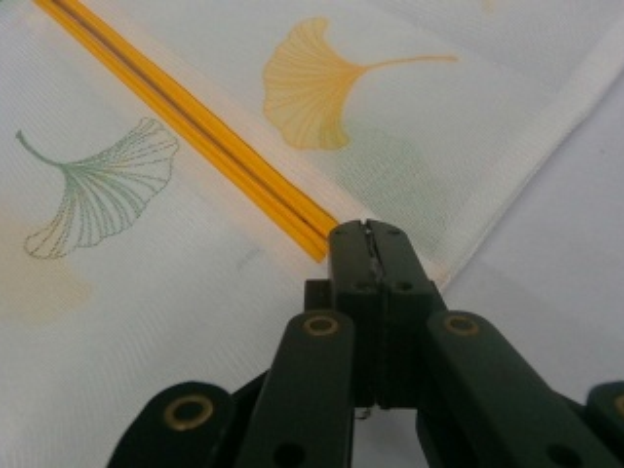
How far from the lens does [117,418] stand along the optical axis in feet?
0.34

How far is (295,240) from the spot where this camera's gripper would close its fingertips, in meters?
0.02

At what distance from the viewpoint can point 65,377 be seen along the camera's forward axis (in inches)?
4.26

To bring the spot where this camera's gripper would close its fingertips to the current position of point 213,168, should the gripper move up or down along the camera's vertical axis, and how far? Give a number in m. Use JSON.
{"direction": "up", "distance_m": 0.028}

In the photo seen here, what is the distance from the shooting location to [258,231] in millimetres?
116

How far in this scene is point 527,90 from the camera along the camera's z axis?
0.13 metres

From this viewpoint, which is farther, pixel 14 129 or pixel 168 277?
pixel 14 129

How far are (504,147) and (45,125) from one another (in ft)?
0.53

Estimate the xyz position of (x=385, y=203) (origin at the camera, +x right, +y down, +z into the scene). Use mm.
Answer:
(21, -9, 119)

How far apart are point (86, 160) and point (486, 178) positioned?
135 millimetres

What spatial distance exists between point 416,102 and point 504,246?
0.175ft

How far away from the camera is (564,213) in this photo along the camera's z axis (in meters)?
0.11

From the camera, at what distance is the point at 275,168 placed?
0.14 metres

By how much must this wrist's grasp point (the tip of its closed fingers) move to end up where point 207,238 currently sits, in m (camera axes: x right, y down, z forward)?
(-0.042, -0.005, 0.007)

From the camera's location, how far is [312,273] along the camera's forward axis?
107 millimetres

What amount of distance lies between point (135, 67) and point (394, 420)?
0.15 meters

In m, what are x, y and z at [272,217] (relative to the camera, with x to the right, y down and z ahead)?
(-0.011, -0.005, 0.118)

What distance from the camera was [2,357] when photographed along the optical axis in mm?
116

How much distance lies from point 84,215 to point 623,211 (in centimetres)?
15.6

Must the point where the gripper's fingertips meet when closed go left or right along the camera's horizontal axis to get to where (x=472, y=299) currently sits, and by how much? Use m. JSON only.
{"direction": "right", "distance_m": 0.029}

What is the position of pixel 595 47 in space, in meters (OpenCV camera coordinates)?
(0.088, -0.058, 0.127)

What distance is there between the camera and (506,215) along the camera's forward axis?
0.12 m

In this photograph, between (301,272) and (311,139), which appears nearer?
(301,272)

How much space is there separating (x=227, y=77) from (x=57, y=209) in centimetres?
7.1
